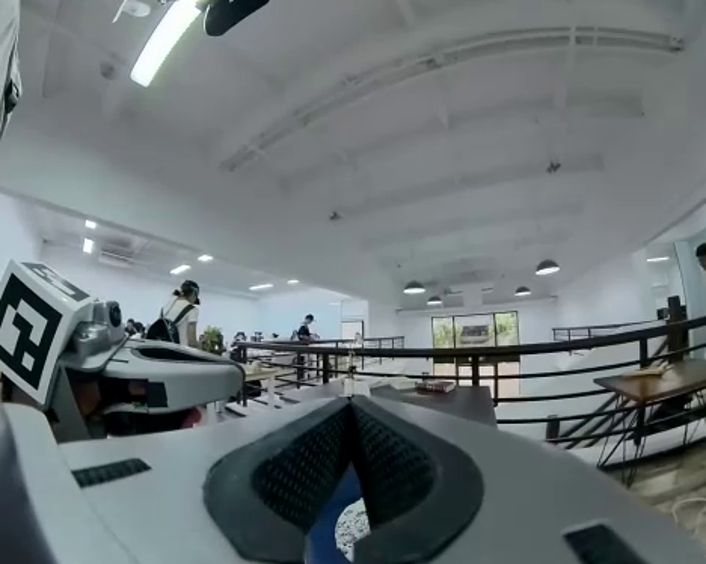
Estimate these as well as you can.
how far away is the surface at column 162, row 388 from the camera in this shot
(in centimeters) 11.8 cm
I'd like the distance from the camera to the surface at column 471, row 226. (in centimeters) 485.9 cm
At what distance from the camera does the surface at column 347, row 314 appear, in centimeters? 612.6 cm
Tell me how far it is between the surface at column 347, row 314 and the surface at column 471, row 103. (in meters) 5.245 m
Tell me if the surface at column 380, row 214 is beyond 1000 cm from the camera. no
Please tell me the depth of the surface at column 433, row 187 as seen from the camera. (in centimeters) 388.4 cm
